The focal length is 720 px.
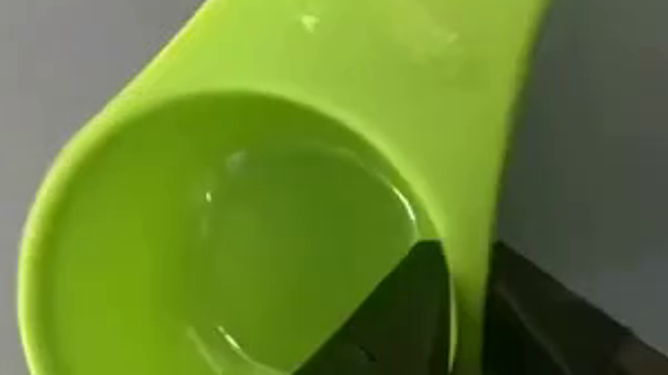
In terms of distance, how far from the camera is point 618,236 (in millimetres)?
114

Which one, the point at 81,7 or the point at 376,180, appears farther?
the point at 81,7

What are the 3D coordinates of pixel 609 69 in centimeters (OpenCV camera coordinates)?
(4.5, -1.9, 11.2)

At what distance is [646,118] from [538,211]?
0.076ft

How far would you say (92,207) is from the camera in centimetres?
11.2

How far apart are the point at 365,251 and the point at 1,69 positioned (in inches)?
3.54

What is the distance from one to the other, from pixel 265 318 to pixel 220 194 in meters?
0.023

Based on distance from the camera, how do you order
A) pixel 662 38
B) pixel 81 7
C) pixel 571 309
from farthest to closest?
1. pixel 81 7
2. pixel 662 38
3. pixel 571 309

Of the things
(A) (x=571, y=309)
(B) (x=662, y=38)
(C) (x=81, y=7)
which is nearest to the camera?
(A) (x=571, y=309)

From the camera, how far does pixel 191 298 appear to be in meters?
0.128

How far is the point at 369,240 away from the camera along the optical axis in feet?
0.396

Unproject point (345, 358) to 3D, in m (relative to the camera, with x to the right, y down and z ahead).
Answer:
(0.001, 0.016, 0.069)

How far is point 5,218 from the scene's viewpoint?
0.159 m

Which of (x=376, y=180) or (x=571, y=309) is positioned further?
(x=376, y=180)

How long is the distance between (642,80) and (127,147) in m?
0.080

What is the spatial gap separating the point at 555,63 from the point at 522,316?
0.053 m

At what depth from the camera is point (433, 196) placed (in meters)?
0.096

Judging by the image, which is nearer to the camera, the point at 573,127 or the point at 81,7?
the point at 573,127

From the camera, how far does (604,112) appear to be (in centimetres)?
11.3

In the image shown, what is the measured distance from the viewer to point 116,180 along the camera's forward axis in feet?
0.368

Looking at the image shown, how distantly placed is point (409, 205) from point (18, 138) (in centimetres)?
8.8

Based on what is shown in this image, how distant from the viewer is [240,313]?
0.128 m

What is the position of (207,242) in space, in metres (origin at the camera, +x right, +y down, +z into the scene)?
(-0.021, 0.009, 0.128)
